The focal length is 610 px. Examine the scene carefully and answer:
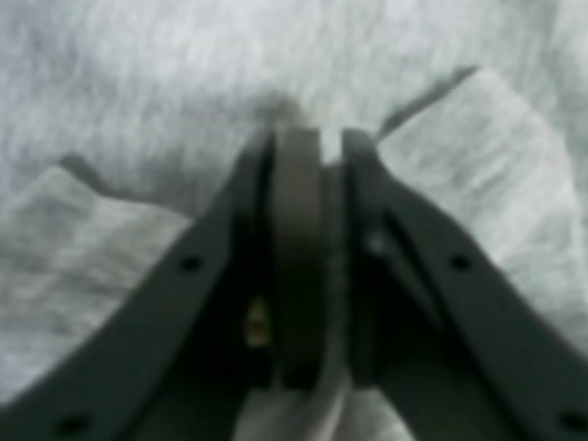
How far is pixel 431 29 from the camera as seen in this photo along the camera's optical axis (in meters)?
0.129

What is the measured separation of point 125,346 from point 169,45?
83 mm

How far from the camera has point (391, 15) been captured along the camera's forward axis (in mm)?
130

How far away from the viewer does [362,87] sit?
0.131m

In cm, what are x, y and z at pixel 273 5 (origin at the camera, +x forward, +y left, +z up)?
(13.2, 0.4, 4.7)

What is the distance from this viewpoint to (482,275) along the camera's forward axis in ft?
0.263

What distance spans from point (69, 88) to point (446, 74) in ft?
0.273

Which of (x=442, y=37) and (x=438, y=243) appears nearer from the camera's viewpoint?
(x=438, y=243)

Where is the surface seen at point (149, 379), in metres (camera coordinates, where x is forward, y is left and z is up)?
(0.066, 0.015, -0.017)

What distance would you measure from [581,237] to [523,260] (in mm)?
15

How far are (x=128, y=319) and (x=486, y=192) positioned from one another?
0.252ft

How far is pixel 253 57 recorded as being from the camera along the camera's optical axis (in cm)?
13.2

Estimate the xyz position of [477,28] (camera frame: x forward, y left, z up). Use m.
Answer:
(0.128, -0.039, 0.041)

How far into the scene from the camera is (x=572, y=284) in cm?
12.4

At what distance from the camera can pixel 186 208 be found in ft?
0.440

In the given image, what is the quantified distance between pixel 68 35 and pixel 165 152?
3.4cm

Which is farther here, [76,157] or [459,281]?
[76,157]

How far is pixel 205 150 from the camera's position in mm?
134

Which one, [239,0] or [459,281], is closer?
[459,281]

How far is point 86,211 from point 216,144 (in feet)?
0.101

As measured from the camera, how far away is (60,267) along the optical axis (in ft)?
0.414
